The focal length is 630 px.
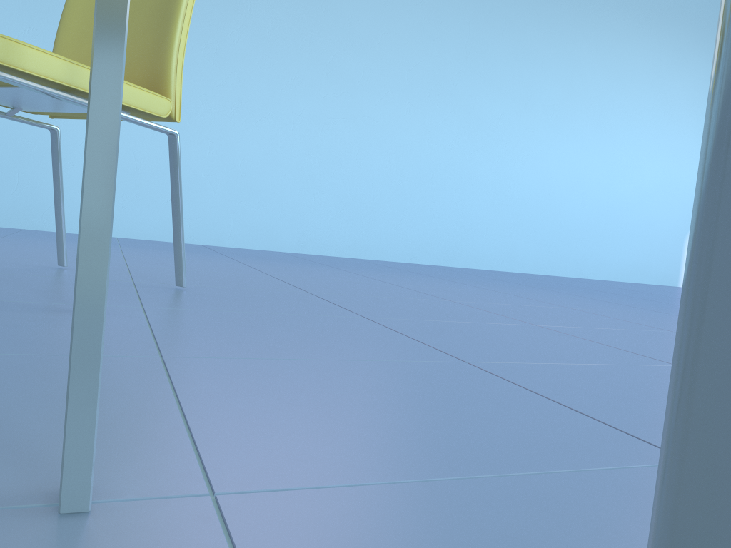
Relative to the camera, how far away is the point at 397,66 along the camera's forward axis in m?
3.37

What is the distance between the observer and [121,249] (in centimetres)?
228

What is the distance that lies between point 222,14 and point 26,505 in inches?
122

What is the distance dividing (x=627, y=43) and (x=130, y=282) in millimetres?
3715

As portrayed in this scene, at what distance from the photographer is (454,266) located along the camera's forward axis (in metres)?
3.61

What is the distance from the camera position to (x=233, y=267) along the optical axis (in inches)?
77.2

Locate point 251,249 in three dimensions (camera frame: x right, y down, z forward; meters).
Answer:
(-0.58, -0.12, 3.21)

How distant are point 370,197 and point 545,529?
3081 millimetres

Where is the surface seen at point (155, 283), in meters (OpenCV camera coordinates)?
(-0.45, 0.02, 1.35)

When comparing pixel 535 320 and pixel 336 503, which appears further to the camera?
pixel 535 320

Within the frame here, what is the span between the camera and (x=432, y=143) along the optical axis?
348 cm

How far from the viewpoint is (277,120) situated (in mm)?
3192

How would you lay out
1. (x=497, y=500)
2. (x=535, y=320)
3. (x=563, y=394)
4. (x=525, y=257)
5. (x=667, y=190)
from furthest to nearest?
(x=667, y=190), (x=525, y=257), (x=535, y=320), (x=563, y=394), (x=497, y=500)

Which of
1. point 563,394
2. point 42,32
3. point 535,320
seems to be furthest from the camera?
point 42,32

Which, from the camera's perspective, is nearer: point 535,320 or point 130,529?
point 130,529

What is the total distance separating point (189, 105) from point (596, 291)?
2066mm

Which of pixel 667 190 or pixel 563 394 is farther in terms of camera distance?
pixel 667 190

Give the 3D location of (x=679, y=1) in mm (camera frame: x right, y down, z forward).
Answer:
(2072, -1799, 4170)

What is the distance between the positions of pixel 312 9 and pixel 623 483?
10.3 ft

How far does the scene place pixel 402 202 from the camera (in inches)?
136

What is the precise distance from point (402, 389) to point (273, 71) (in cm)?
279

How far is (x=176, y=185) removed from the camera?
125 cm

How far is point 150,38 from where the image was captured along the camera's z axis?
125 cm
